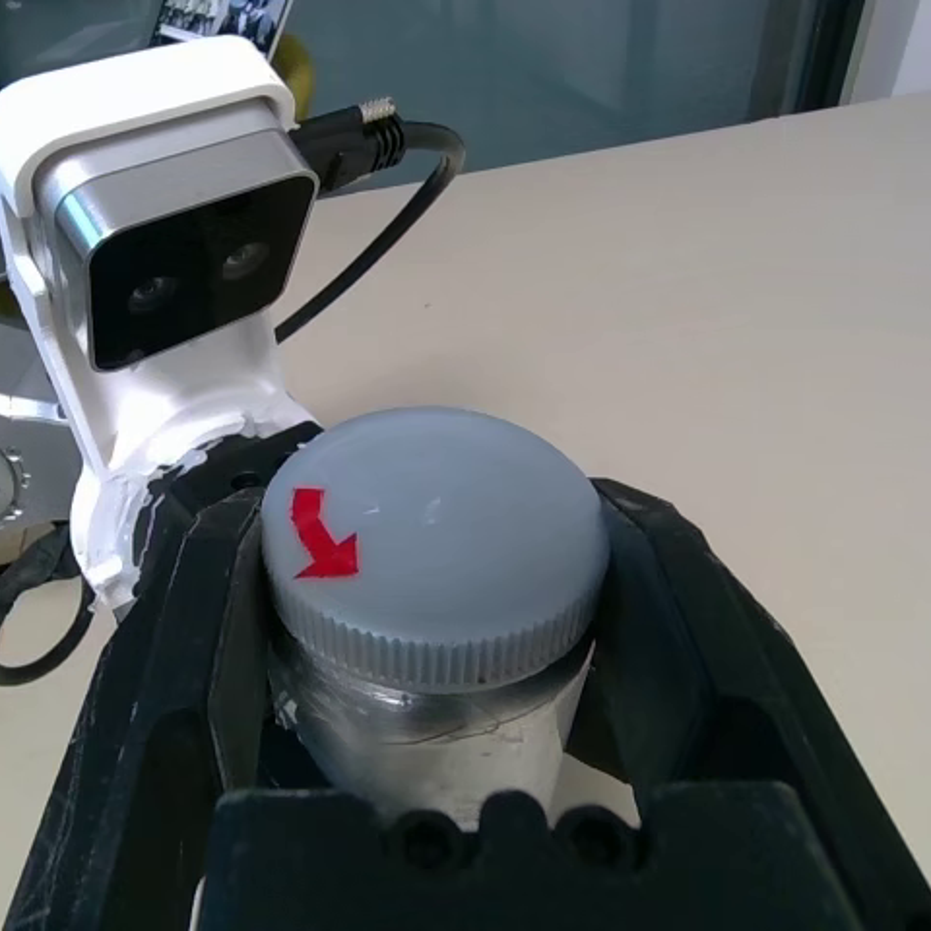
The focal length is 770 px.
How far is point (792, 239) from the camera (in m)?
0.518
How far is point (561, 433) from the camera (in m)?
0.385
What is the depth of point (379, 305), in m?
0.524
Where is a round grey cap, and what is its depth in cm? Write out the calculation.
Location: (437, 538)
Opposite edges: (264, 549), (608, 549)
Size in the image = 608 - 264 = 344 px
Actual size ≈ 5.0 cm
Depth = focal length · actual size / size in the image = 770 · 5.0 / 344 = 11.2 cm
